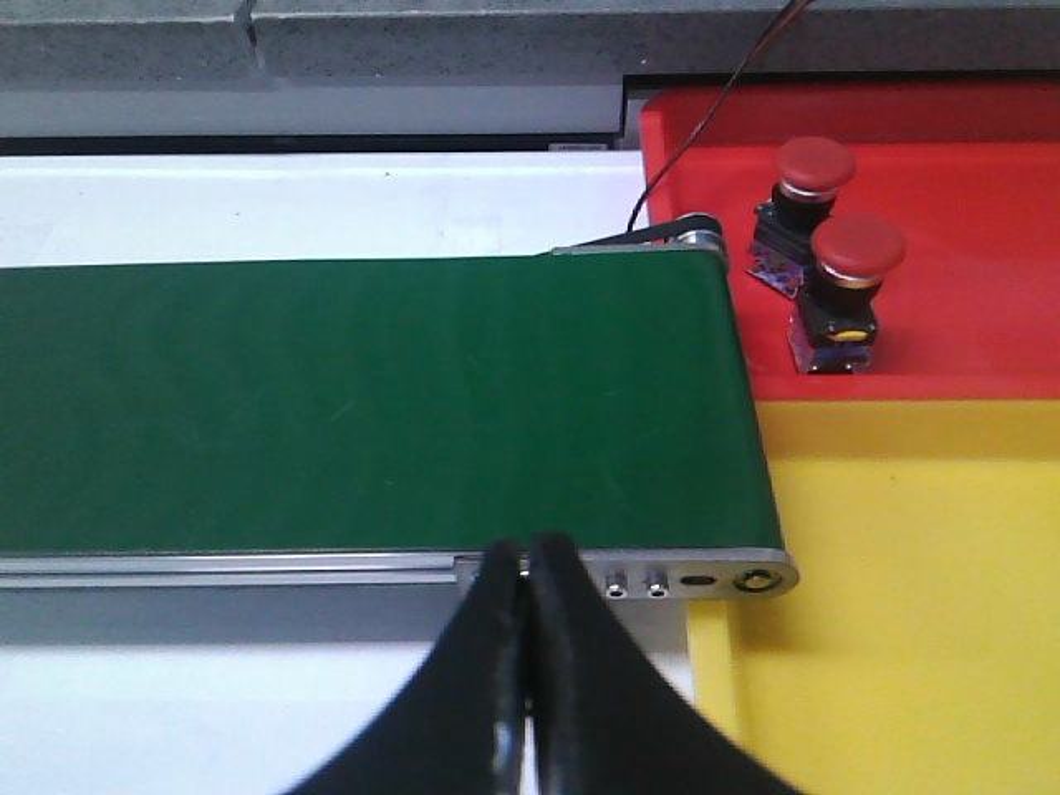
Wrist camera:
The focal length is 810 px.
Prompt: What would you say the width of the round red mushroom-capped button at (815, 164) is?
Response: 3.6 centimeters

